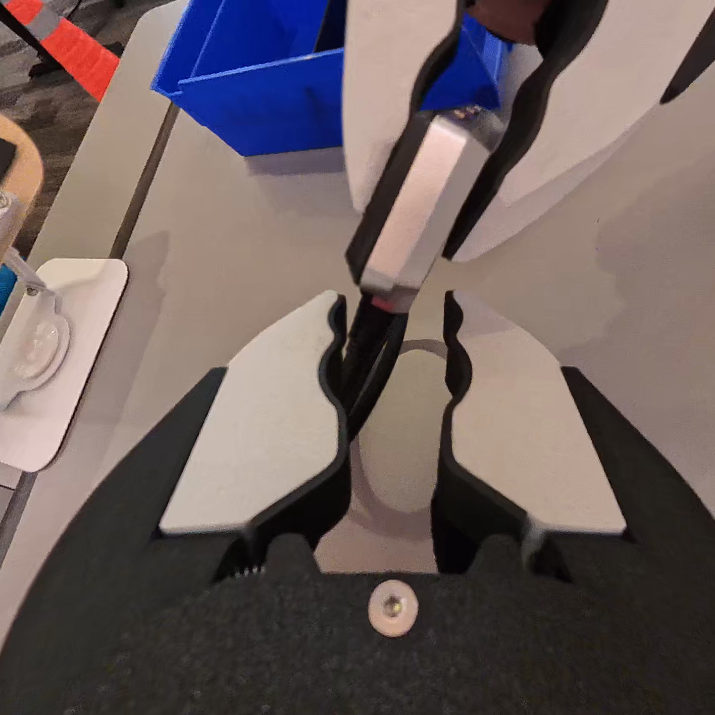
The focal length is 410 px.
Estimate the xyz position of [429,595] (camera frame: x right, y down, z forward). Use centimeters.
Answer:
(0.9, 2.9, 5.2)

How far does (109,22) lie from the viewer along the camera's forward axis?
7.669 ft

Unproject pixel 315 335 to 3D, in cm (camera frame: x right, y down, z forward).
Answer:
(-1.0, -0.6, 10.5)

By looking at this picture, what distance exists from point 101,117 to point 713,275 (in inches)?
29.56

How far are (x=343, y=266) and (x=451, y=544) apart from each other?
0.225 m

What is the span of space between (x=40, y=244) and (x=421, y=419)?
1.841 feet

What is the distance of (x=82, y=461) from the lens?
41.8 cm

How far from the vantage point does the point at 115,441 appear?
407 mm

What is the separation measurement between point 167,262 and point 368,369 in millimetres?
406

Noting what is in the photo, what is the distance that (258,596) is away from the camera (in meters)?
0.054

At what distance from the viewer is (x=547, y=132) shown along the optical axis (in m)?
0.080

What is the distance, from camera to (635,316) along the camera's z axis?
0.780 feet

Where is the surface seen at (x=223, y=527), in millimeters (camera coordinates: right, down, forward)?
(-19, 25, 66)

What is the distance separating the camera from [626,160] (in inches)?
10.33

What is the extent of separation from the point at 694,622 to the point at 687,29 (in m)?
0.104

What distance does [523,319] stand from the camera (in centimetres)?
26.9

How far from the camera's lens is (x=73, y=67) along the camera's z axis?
157.4 cm
